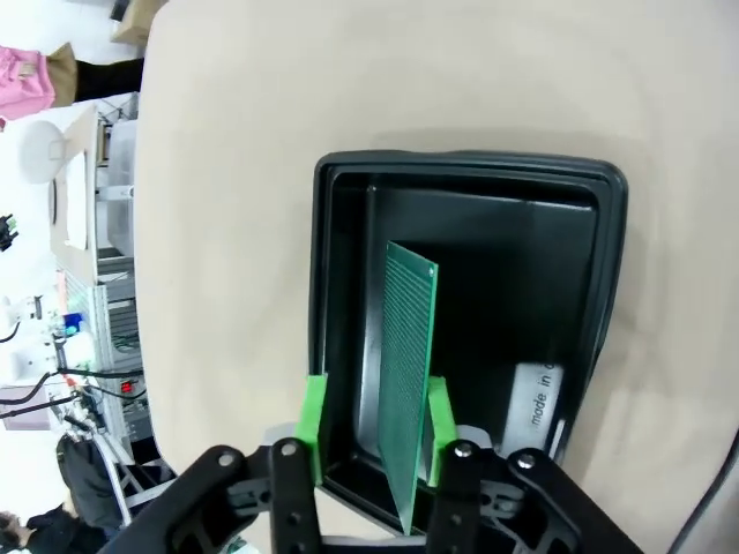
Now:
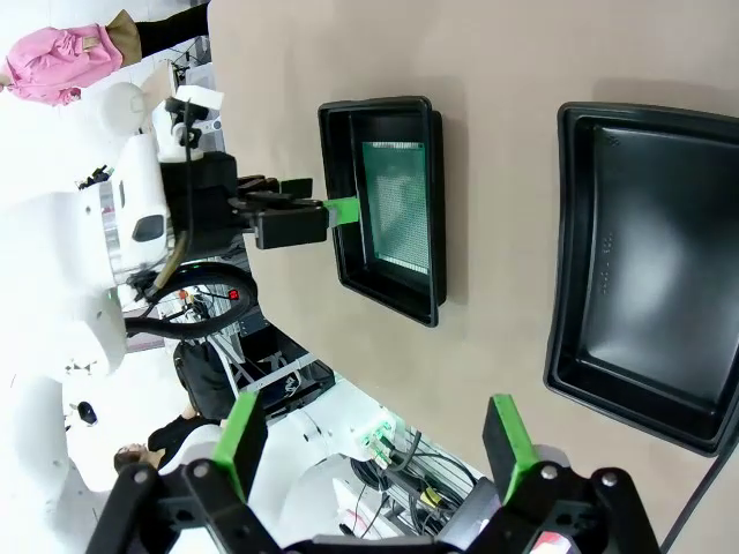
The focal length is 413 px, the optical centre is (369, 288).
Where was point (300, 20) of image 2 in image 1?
[301, 20]
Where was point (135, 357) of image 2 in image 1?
[18, 434]
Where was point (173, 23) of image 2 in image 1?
[114, 71]
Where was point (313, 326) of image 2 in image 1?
hidden
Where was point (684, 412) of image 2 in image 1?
out of view
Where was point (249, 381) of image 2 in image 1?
[138, 490]
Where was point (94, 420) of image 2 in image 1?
out of view
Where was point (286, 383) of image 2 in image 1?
hidden
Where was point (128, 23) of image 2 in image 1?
[69, 59]
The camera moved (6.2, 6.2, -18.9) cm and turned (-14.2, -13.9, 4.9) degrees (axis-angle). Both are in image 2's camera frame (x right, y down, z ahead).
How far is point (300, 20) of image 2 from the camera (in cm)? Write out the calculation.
In image 1: (301, 20)
Lens distortion: too large to triangulate
Depth by eye ≈ 37.6 cm
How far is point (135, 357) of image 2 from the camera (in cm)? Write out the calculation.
In image 1: (18, 434)
Lens distortion: too large to triangulate
Depth by eye ≈ 266.5 cm
